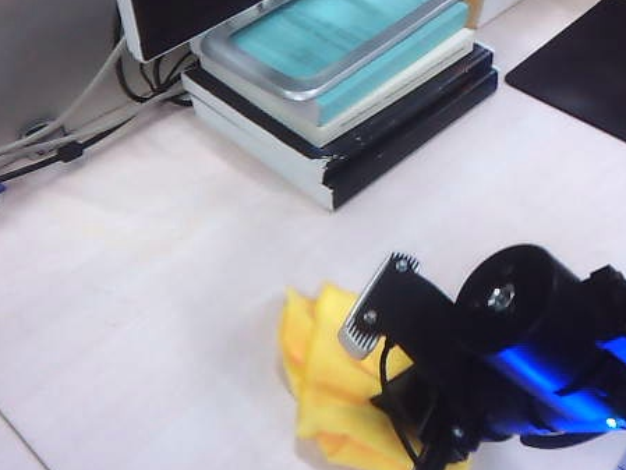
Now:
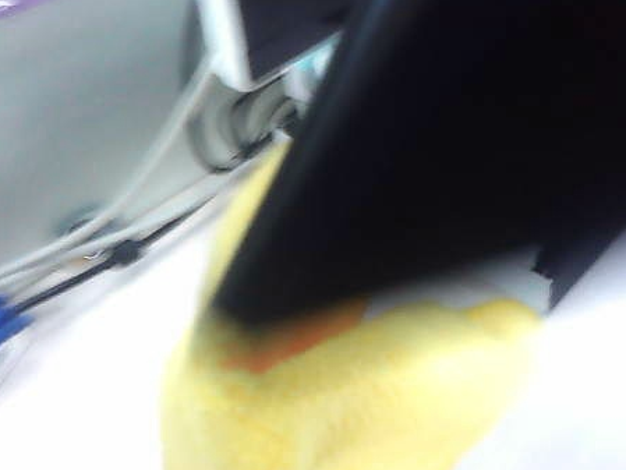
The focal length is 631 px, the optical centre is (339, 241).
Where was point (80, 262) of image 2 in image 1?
[36, 155]
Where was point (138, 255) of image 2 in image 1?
[79, 153]
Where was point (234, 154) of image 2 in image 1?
[151, 89]
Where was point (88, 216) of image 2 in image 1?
[42, 124]
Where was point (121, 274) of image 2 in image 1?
[68, 165]
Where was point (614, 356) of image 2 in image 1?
[368, 237]
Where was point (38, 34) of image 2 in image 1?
[15, 1]
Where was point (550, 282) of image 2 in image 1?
[336, 190]
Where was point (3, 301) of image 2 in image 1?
out of view
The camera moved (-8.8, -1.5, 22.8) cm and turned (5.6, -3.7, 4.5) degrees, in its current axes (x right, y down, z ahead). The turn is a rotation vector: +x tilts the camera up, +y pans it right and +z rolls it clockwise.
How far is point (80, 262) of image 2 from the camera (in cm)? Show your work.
In image 1: (36, 155)
Lens distortion: small
Without the rotation = (36, 155) rotated by (-5.6, 3.7, -4.5) degrees = (83, 240)
Parallax in y = 240 − 262 = -22 px
Pixels from centre = 240 − 241 = -1 px
Depth = (focal length × move down − pixels from centre × move ahead) / parallax = (631 × (-1.5) − (-1) × 22.8) / (-22) = (-946.5 − (-22.8)) / (-22) = -923.7 / (-22) = 42.0 cm
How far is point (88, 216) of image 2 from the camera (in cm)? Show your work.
In image 1: (42, 124)
Lens distortion: small
Without the rotation = (42, 124) rotated by (-5.6, 3.7, -4.5) degrees = (88, 210)
Parallax in y = 210 − 216 = -6 px, too small to triangulate
Depth ≈ 44.0 cm
